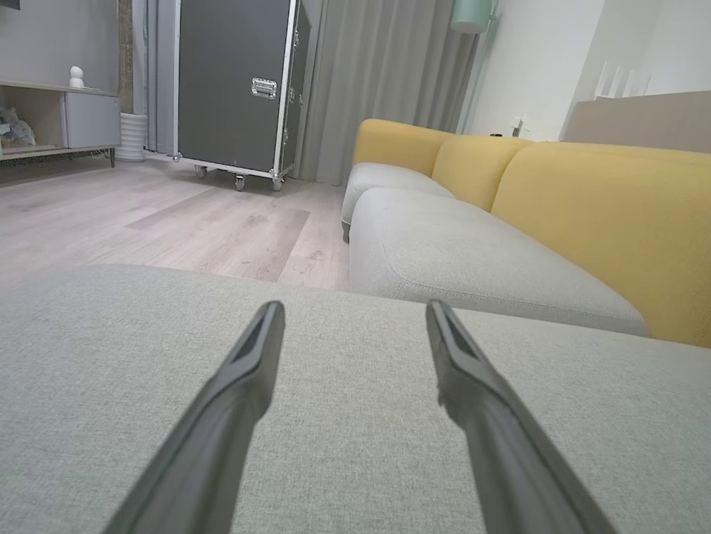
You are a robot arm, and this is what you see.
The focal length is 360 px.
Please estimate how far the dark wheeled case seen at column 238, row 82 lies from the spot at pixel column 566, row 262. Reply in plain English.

I get 2.26 meters.

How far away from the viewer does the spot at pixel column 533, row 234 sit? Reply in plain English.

Maybe 1.28 meters.

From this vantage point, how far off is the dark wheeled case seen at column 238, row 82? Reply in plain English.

The dark wheeled case seen at column 238, row 82 sits about 2.36 meters away.

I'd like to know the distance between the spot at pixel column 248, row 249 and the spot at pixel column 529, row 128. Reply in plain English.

1.72 meters

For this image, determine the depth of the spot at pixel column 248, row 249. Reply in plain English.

Roughly 1.57 meters from the viewpoint.

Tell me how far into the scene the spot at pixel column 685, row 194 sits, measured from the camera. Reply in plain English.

I'd estimate 0.75 meters.

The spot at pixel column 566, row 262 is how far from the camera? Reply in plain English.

Close to 0.93 meters.

